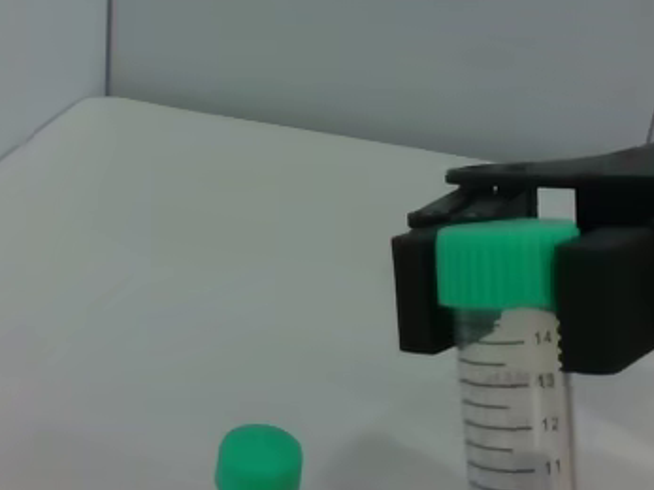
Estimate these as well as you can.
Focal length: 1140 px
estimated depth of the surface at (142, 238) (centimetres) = 62.7
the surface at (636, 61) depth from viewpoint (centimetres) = 75.7
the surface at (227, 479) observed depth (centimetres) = 27.3
